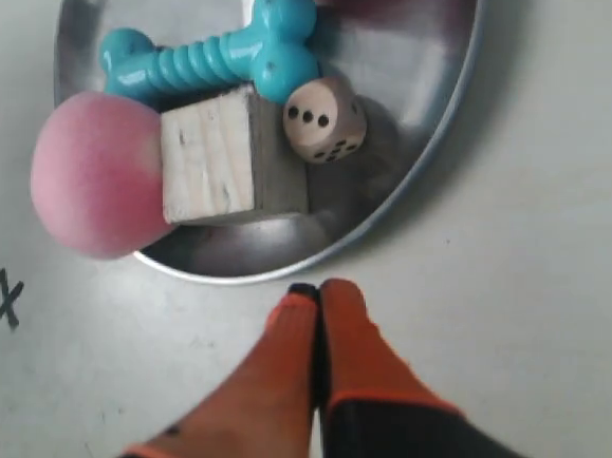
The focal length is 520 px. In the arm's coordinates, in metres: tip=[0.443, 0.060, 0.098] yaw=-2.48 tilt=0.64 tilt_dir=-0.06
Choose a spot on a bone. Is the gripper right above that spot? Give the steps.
Bone: at (265, 54)
Going straight down, the gripper lands at: (450, 270)
Error right in the picture ≈ -0.081 m
Error up in the picture ≈ 0.098 m
Picture right, in the arm's axes = (cos(yaw), sin(yaw)) = (cos(-2.48), sin(-2.48)) = (-0.789, -0.614)
Picture up, in the arm's axes = (-sin(yaw), cos(yaw)) = (0.614, -0.789)
Move = error right × picture right + error up × picture up = -0.081 × (-0.789, -0.614) + 0.098 × (0.614, -0.789) = (0.124, -0.028) m
Goal = tip + move = (0.443, 0.060) + (0.124, -0.028) = (0.567, 0.032) m
Length of the move = √(0.124² + (-0.028)²) = 0.127 m
Lined up (within 0.02 m)? 0.127 ≥ 0.02, so no
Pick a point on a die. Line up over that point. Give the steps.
Die: at (325, 115)
Going straight down, the gripper lands at: (450, 270)
Error right in the picture ≈ -0.047 m
Error up in the picture ≈ 0.066 m
Picture right, in the arm's axes = (cos(yaw), sin(yaw)) = (cos(-2.48), sin(-2.48)) = (-0.789, -0.614)
Picture up, in the arm's axes = (-sin(yaw), cos(yaw)) = (0.614, -0.789)
Move = error right × picture right + error up × picture up = -0.047 × (-0.789, -0.614) + 0.066 × (0.614, -0.789) = (0.078, -0.023) m
Goal = tip + move = (0.443, 0.060) + (0.078, -0.023) = (0.521, 0.037) m
Length of the move = √(0.078² + (-0.023)²) = 0.081 m
Lined up to begin with (within 0.02 m)? 0.081 ≥ 0.02, so no
